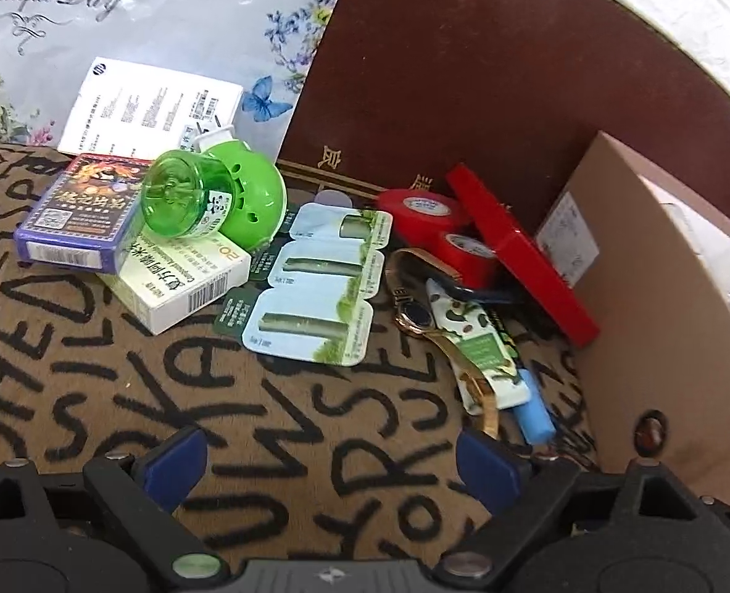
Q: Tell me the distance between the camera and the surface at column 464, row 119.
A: 320 millimeters, roughly.
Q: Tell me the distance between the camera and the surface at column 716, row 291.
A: 178 millimeters, roughly.
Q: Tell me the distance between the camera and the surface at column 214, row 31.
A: 266 millimeters, roughly.
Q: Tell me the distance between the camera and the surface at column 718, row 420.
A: 159 millimeters, roughly.
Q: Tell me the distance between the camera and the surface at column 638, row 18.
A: 260 millimeters, roughly.
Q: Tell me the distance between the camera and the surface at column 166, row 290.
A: 201 millimeters, roughly.
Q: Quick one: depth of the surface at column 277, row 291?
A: 241 millimeters, roughly.
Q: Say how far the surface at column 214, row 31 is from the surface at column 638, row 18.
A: 316 millimeters
